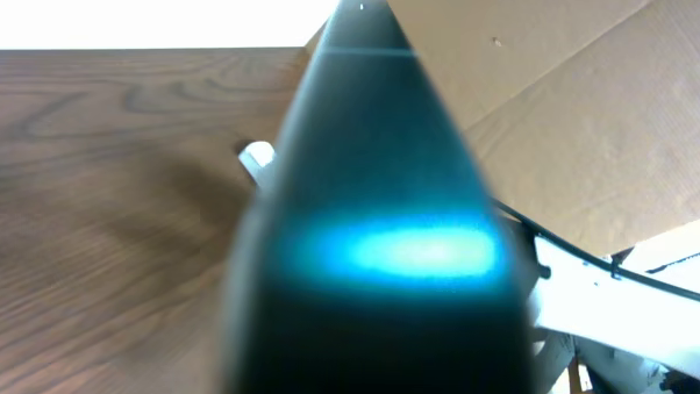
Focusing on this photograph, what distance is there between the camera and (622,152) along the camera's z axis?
748mm

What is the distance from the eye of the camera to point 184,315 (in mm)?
415

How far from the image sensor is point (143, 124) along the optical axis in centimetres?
50.3

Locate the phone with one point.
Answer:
(372, 224)

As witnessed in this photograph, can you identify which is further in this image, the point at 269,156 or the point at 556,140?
the point at 556,140

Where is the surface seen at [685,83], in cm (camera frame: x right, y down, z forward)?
(59.8, -20.3, 66.6)

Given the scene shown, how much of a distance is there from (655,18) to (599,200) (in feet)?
1.152

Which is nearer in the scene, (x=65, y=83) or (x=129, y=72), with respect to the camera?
(x=65, y=83)

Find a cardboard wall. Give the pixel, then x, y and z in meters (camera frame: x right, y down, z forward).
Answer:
(581, 97), at (0.461, -0.199, 0.745)

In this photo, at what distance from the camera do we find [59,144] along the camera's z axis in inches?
16.21

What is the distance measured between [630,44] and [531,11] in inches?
7.31

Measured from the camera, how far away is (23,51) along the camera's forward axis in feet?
1.434

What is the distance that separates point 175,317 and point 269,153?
0.292 m

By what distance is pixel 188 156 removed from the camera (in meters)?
0.530

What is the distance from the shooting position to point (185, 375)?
384 mm

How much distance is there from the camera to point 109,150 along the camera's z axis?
0.451 metres

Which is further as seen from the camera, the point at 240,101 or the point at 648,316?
the point at 240,101

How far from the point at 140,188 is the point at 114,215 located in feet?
0.163

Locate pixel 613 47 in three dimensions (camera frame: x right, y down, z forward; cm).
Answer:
(48.9, -27.9, 69.4)
